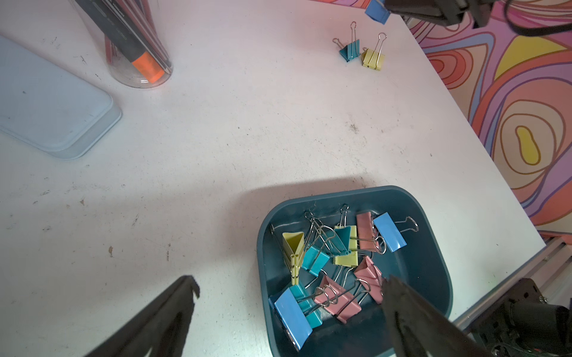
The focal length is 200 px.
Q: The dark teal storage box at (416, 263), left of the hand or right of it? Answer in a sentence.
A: Relative to my fingers, the dark teal storage box at (416, 263) is on my right.
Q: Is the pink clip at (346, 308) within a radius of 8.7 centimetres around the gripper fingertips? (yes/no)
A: no
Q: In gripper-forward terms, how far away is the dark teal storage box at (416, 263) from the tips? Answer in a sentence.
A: The remaining forward travel before the fingers are even with the dark teal storage box at (416, 263) is 15 centimetres.
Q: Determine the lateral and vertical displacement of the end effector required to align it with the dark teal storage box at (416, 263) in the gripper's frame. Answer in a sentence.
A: To line the gripper up with the dark teal storage box at (416, 263) in its own frame, it should move 19 centimetres to the right and 16 centimetres down.
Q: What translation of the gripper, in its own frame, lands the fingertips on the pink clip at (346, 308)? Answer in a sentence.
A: In the end effector's frame, the offset from the fingertips to the pink clip at (346, 308) is 7 centimetres to the right, 16 centimetres down and 9 centimetres forward.
